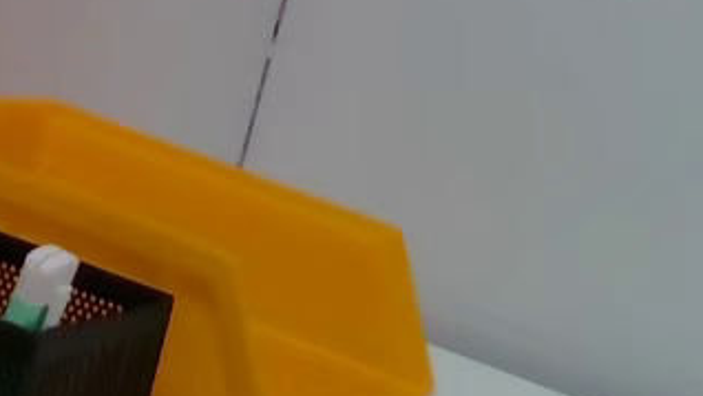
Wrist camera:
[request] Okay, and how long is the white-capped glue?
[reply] 0.9 in
